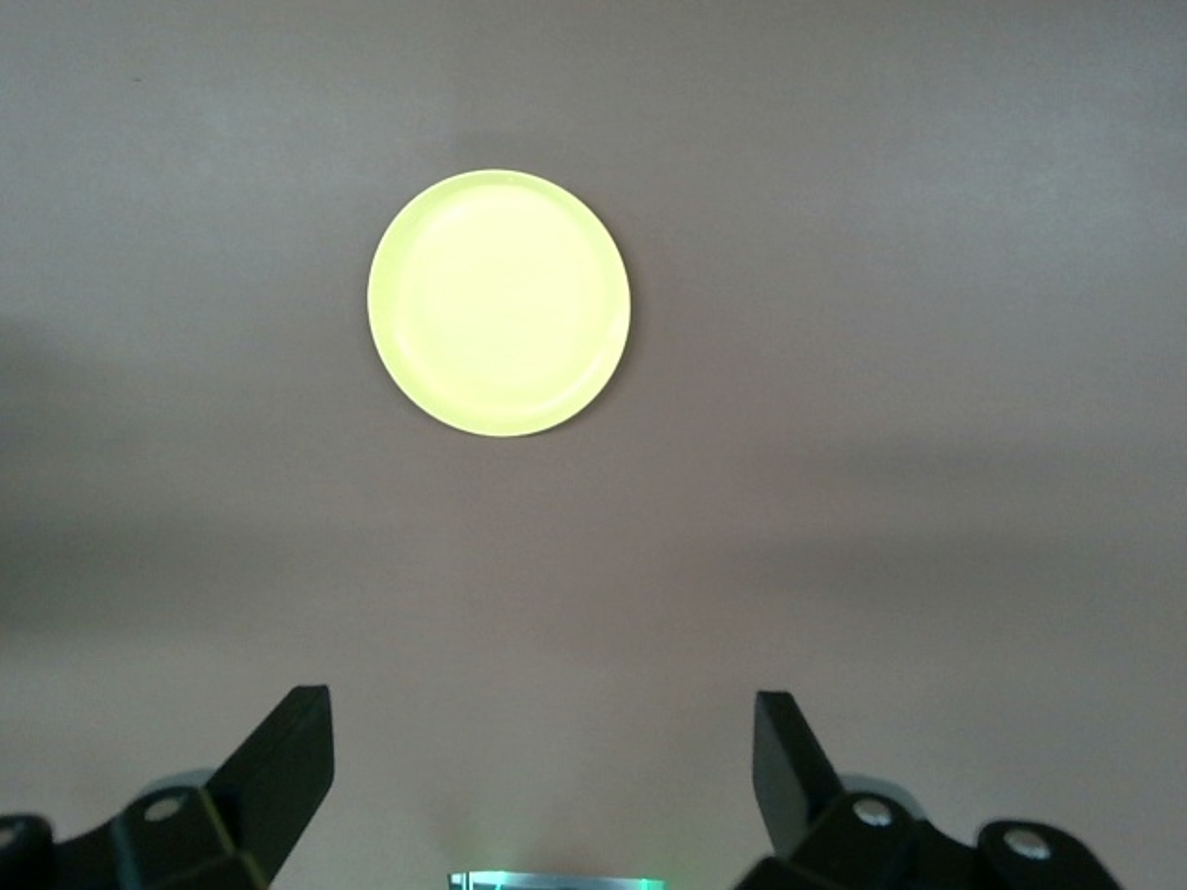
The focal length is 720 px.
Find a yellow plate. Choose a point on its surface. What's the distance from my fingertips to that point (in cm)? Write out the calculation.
Where the fingertips would meet: pixel (550, 709), depth ≈ 16.4 cm
Yellow plate: pixel (496, 292), depth ≈ 50.9 cm
Forward = object depth - fingertip depth = 50.9 - 16.4 = 34.5 cm
Right of the fingertips ≈ -6.2 cm
Down from the fingertips ≈ -17.0 cm
Total distance = √(forward² + right² + down²) = √(34.5² + (-6.2)² + (-17.0)²) = 39.0 cm
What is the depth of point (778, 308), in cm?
51.1
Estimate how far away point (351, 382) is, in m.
0.533
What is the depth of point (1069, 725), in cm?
58.5
